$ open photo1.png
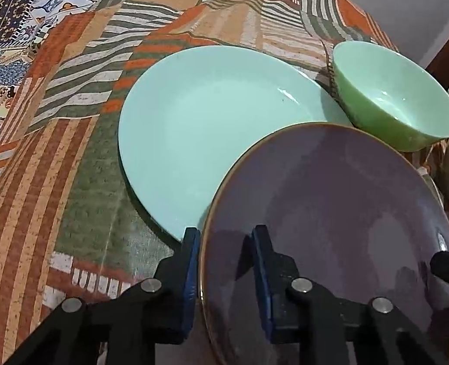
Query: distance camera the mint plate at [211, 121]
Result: That's 18.6 cm.
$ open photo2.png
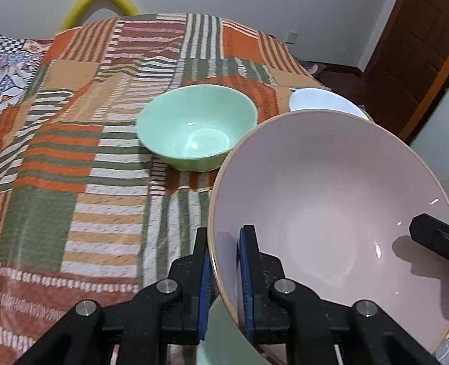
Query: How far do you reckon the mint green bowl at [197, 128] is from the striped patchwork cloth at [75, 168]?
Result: Around 16.9 cm, point to point.
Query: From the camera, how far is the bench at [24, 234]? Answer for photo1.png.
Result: The depth is 14.0 cm.
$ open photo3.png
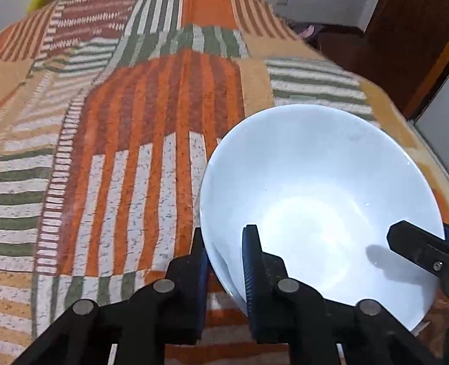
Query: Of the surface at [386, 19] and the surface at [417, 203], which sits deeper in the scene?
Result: The surface at [386, 19] is further away.
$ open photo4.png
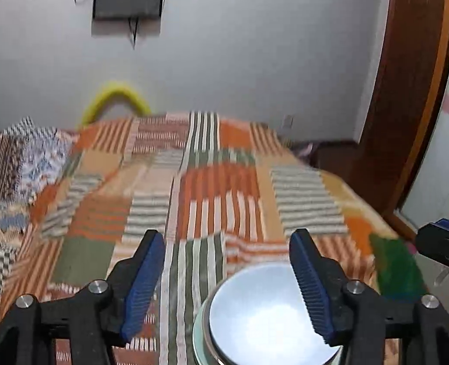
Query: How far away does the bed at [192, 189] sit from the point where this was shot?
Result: 54.7 cm.
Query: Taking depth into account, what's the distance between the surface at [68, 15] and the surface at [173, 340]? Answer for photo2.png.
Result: approx 154.9 cm
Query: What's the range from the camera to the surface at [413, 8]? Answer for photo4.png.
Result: Its depth is about 138.4 cm.
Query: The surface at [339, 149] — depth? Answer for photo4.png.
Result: It's about 230.2 cm away.
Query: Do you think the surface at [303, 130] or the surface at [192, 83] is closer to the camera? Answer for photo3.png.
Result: It looks like the surface at [303, 130] is nearer.
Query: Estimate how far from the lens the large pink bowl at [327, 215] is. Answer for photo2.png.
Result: It's 16.2 cm away.
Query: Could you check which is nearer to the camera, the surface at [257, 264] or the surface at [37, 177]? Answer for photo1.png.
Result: That's the surface at [257, 264].
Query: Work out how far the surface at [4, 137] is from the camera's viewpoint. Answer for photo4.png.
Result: 72.5 cm.
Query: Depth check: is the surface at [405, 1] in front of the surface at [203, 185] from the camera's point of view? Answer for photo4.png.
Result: nope
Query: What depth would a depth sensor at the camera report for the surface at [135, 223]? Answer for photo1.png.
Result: Depth: 14.0 cm.
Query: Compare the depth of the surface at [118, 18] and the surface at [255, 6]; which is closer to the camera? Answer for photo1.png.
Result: It looks like the surface at [118, 18] is nearer.
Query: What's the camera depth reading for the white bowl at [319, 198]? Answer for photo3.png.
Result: Approximately 16.7 cm.
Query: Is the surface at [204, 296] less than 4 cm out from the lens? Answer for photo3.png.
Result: nope
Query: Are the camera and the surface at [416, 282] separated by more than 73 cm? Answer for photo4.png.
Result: nope
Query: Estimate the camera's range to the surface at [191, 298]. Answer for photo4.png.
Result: Around 33.9 cm.
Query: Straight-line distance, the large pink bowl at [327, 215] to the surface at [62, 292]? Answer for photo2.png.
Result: roughly 24.4 cm
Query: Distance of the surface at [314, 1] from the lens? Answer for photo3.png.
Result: Depth: 144.1 cm.
